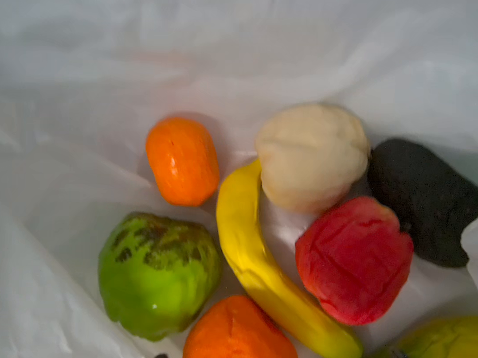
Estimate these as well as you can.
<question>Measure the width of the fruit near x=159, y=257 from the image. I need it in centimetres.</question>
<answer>7.7 centimeters</answer>
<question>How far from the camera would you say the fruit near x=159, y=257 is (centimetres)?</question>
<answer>19.2 centimeters</answer>
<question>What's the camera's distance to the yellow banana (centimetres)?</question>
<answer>20.9 centimeters</answer>
